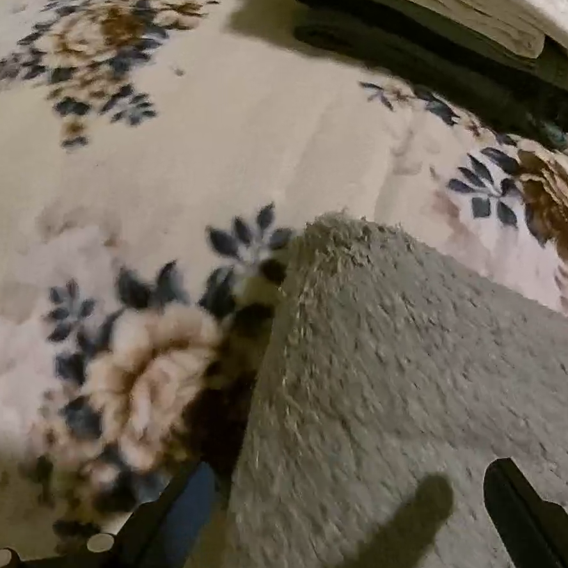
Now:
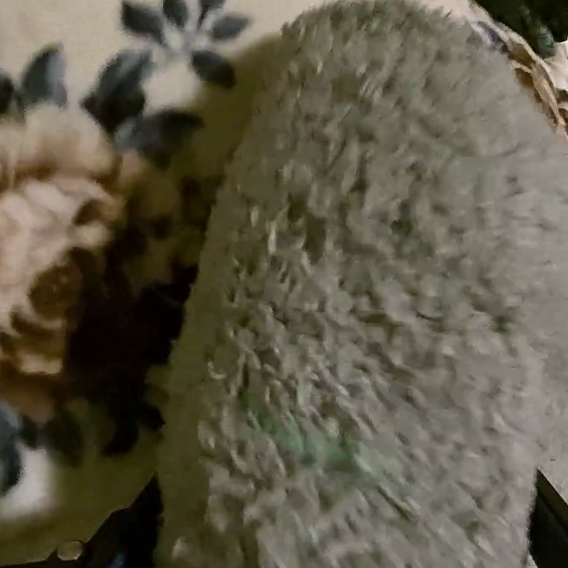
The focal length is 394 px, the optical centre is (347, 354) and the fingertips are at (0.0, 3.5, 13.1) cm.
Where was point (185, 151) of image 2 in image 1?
[265, 331]
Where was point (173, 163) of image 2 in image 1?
[260, 338]
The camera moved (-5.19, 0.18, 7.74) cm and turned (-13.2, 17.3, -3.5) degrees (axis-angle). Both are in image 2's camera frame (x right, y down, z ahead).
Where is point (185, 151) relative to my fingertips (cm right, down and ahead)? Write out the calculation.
Match in image 1: (265, 331)
Lens distortion: too large to triangulate
Estimated depth ≈ 11.3 cm
Right of the camera ≈ -5.5 cm
Down from the camera ≈ -6.9 cm
Offset = (right, down, depth) - fingertips = (-5.5, -6.9, 11.3) - (0.0, 3.5, 13.1) = (-5.5, -10.4, -1.8) cm
Between the fingers? no
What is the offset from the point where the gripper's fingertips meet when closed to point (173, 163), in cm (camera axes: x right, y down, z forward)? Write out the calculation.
Match in image 1: (260, 338)
Lens distortion: too large to triangulate
Estimated depth ≈ 11.2 cm
Right of the camera ≈ -5.9 cm
Down from the camera ≈ -6.4 cm
Offset = (right, down, depth) - fingertips = (-5.9, -6.4, 11.2) - (0.0, 3.5, 13.1) = (-5.9, -9.9, -1.9) cm
Between the fingers? no
